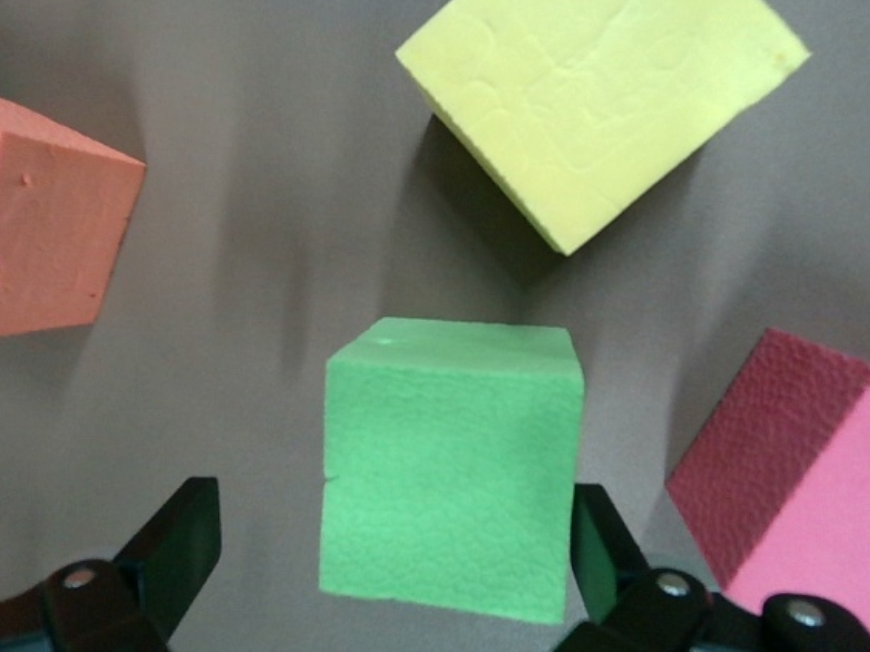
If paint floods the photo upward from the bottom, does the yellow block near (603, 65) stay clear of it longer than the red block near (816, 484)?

yes

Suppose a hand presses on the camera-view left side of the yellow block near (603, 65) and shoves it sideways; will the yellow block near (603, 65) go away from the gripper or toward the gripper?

away from the gripper

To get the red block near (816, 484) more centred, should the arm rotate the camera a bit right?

yes

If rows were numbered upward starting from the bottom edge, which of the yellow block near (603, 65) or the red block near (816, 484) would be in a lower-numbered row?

the red block

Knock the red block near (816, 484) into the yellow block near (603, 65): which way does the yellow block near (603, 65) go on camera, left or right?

left

